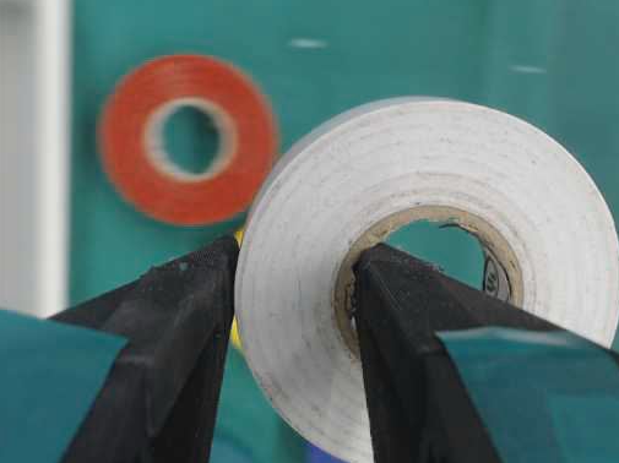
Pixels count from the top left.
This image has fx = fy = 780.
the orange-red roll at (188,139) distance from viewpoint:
35.9 centimeters.
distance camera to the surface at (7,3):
35.4 centimeters.
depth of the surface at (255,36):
35.9 centimeters.
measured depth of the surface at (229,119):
34.3 centimeters.
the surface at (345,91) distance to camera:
36.5 centimeters.
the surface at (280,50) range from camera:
36.0 centimeters.
